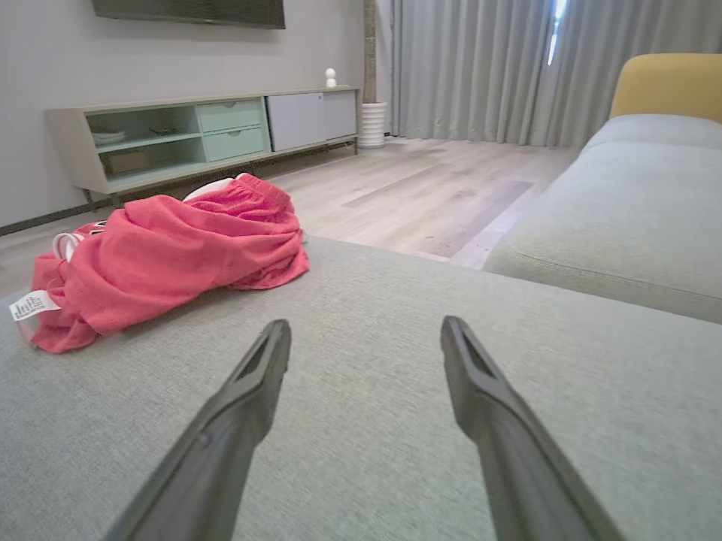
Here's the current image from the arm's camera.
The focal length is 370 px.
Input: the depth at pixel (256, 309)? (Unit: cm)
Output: 32.2 cm.
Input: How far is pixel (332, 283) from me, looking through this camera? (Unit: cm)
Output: 36.3 cm.
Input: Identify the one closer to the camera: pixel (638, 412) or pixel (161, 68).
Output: Pixel (638, 412).
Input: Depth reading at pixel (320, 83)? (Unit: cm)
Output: 308.0 cm.
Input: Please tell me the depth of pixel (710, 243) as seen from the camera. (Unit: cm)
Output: 47.4 cm.
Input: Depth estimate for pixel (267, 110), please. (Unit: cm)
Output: 229.1 cm.
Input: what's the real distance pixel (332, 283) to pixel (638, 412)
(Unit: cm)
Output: 25.5 cm.
